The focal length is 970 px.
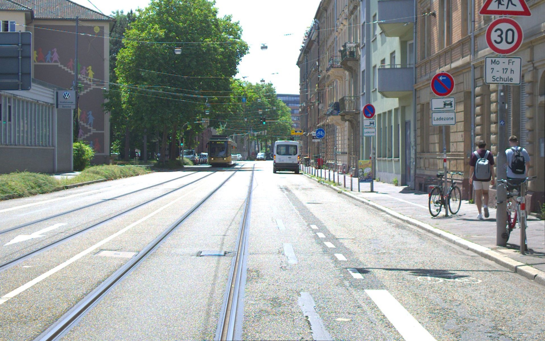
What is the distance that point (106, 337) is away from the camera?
8264 mm

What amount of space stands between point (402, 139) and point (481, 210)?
19860mm

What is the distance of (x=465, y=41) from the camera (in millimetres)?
31105

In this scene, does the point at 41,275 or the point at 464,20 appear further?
the point at 464,20

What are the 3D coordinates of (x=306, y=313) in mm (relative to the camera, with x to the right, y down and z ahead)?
(346, 1401, 9374)

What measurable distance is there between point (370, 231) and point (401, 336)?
37.3 ft

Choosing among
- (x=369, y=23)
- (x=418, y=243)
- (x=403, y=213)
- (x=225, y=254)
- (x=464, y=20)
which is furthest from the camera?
(x=369, y=23)

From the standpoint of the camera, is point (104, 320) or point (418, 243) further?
point (418, 243)

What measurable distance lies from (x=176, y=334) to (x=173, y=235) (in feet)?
32.6

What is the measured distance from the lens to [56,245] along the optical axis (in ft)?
52.5

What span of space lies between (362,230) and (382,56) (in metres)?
34.6

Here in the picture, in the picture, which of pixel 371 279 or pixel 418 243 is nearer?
pixel 371 279

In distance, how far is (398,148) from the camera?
47634mm

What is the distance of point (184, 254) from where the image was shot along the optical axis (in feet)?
48.6

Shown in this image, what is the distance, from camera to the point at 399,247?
16546mm

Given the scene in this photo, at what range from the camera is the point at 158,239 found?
57.3ft

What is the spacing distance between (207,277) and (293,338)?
3986 millimetres

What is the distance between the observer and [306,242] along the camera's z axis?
17071mm

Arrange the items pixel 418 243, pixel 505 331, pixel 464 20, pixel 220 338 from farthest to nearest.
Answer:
pixel 464 20 → pixel 418 243 → pixel 505 331 → pixel 220 338

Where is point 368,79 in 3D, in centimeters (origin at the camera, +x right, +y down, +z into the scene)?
(612, -543, 6062)

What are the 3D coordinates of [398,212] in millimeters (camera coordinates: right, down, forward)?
(3378, 1189, 25596)

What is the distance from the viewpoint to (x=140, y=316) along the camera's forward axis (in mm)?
9169

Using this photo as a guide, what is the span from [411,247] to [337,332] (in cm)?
821
